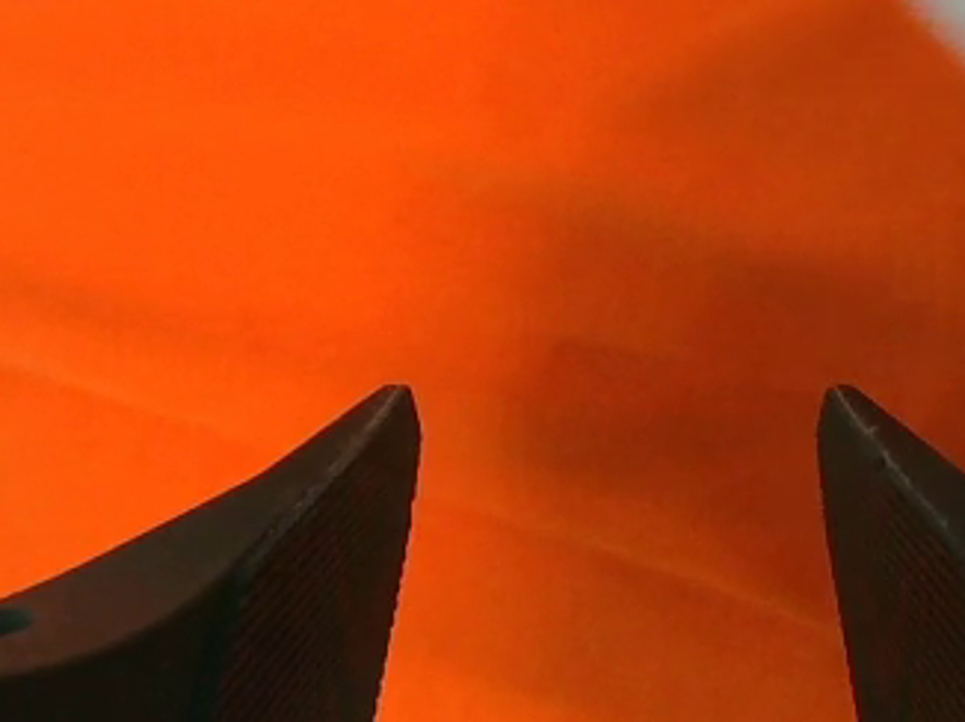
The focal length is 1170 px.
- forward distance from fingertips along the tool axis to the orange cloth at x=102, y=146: 2.7 in
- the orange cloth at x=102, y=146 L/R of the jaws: Left
